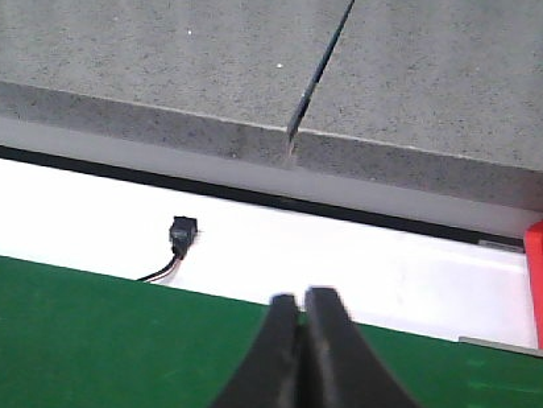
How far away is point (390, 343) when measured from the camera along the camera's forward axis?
0.400m

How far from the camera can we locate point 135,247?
0.562 metres

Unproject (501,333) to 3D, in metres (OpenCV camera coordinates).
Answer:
(0.176, 0.098, 0.498)

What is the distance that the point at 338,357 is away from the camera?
0.089 metres

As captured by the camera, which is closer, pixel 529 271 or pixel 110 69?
pixel 529 271

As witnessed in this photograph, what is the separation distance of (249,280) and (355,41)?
288 mm

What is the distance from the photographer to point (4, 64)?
0.608 meters

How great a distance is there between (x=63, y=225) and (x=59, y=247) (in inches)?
1.09

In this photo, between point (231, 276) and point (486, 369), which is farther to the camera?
point (231, 276)

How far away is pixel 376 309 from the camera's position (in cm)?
51.4

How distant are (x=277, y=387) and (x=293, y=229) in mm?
503

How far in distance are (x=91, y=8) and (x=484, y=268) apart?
0.488m

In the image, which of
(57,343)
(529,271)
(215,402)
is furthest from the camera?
(529,271)

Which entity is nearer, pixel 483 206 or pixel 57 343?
pixel 57 343

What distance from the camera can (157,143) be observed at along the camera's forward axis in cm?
58.4

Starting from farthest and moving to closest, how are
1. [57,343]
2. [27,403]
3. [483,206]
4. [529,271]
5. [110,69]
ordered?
[110,69], [483,206], [529,271], [57,343], [27,403]

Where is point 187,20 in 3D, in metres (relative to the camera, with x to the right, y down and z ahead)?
(-0.090, -0.198, 0.696)

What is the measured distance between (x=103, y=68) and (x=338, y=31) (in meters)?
0.250

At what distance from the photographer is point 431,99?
579 millimetres

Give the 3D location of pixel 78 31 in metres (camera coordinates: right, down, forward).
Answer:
(-0.197, -0.176, 0.664)

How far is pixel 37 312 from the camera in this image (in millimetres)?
414

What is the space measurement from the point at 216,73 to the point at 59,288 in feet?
0.865

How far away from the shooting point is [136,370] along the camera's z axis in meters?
0.384
